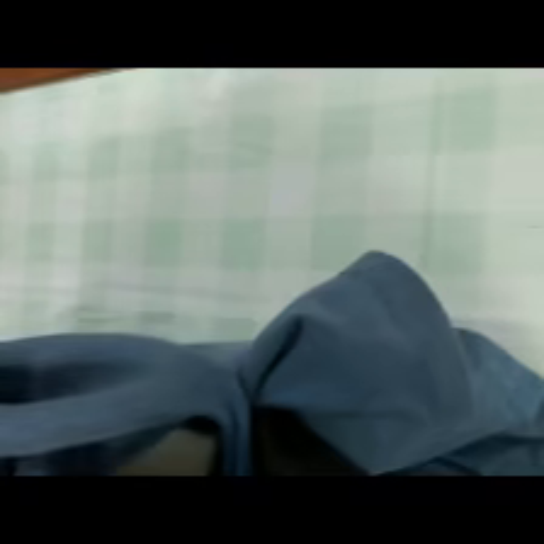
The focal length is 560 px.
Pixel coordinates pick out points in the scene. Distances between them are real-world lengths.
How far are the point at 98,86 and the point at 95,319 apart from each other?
22.4cm

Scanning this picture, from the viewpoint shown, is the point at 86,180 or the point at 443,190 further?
the point at 86,180

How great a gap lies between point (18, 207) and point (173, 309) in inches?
9.26

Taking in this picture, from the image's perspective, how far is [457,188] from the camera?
14.15 inches

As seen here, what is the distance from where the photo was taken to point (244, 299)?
1.428 feet

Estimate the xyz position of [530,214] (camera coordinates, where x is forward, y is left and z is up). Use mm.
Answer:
(337, -178, 53)

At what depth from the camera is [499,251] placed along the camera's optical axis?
1.126ft

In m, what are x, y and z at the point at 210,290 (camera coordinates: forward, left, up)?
(0.452, 0.021, 0.010)

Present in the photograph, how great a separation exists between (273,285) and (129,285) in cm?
14.4

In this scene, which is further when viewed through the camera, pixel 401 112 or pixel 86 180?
pixel 86 180

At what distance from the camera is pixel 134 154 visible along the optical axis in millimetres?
503

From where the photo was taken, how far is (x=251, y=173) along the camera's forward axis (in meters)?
0.44

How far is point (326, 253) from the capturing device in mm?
402

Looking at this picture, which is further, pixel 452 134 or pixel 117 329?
pixel 117 329

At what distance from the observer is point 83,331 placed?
52.3 cm

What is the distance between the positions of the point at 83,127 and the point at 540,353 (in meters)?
0.44

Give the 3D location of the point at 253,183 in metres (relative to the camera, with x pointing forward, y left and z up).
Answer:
(0.437, -0.014, 0.093)

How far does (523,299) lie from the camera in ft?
1.10

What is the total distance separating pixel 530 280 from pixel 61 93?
0.46 metres

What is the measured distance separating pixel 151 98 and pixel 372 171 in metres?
0.22

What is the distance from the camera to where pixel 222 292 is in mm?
446
